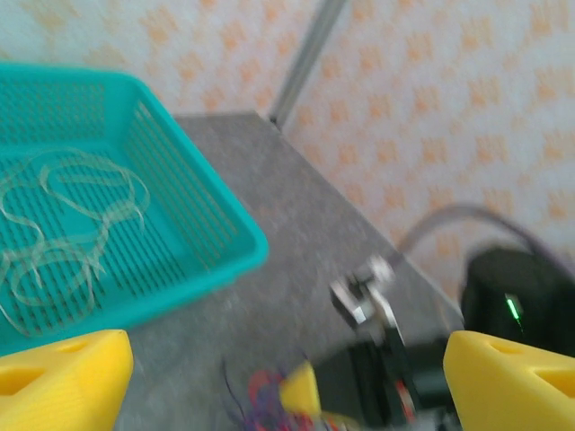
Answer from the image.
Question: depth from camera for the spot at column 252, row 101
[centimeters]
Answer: 78.3 cm

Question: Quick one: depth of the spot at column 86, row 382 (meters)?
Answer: 0.076 m

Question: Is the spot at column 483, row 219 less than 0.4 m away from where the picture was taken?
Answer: no

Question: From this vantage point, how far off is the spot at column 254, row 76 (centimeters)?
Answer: 73.0 cm

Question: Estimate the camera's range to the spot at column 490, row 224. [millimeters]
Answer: 625 mm

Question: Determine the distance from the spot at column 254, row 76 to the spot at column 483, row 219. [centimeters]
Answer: 52.3 cm

